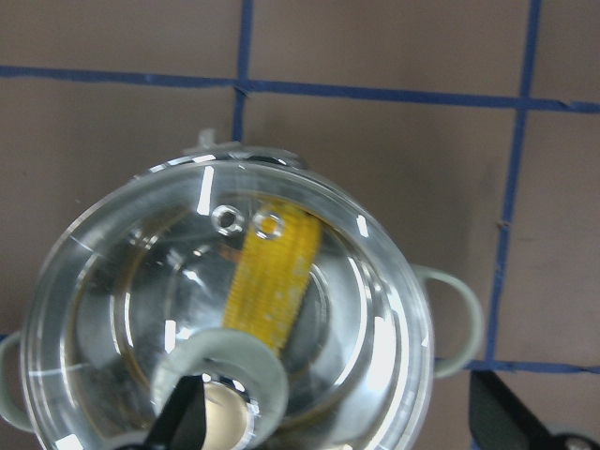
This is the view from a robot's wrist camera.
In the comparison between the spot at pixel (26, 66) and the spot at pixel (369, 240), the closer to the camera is the spot at pixel (369, 240).
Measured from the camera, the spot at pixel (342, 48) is 38.3 cm away.
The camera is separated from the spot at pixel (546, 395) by 43.5 cm.
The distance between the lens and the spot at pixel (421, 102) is 39.1 cm.
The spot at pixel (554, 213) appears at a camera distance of 40.9 cm.
